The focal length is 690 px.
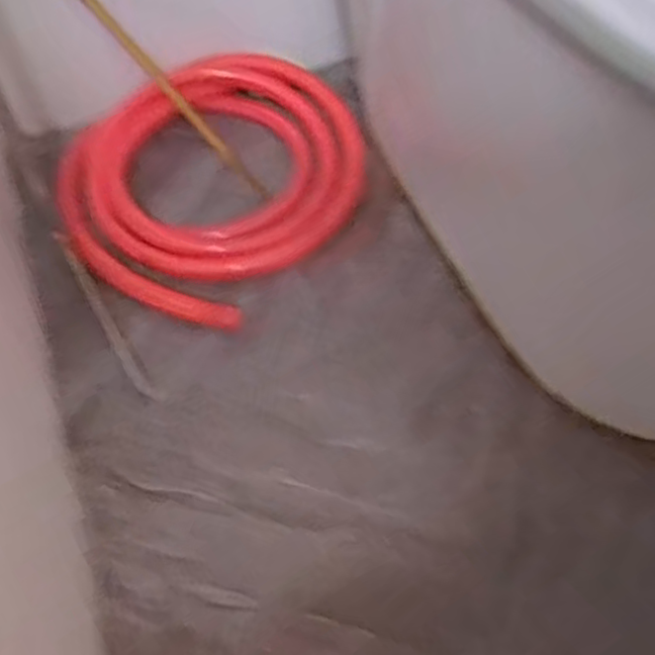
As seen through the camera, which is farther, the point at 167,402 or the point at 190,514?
the point at 167,402

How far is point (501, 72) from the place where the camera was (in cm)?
61.8

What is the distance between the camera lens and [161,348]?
0.767 meters

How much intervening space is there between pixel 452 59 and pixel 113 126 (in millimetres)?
465

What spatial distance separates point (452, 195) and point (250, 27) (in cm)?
55.5

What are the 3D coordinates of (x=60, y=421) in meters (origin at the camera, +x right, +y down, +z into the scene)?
(-0.278, 0.099, 0.719)

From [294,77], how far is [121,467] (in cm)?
60.7

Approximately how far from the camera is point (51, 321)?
0.764m

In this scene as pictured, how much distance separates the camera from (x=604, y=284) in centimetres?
68.0

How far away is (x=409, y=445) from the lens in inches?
27.50

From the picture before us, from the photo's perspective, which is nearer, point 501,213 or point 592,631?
point 592,631

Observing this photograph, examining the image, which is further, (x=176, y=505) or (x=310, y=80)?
(x=310, y=80)

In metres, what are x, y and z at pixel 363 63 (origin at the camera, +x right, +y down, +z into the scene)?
(0.047, -0.341, 0.890)

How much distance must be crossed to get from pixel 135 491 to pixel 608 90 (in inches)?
21.44

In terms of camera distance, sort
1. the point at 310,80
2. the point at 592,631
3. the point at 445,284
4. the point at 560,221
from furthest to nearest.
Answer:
the point at 310,80, the point at 445,284, the point at 560,221, the point at 592,631

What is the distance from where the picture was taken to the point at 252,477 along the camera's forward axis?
68.5cm

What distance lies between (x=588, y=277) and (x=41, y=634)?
1.988 feet

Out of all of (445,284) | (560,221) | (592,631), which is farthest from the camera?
(445,284)

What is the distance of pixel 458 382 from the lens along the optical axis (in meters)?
0.727

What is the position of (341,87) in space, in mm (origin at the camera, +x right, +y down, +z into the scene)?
(22, -364, 1045)

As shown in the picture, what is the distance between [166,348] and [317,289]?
0.617 feet

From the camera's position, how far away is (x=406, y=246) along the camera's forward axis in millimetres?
854

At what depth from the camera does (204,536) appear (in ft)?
2.137
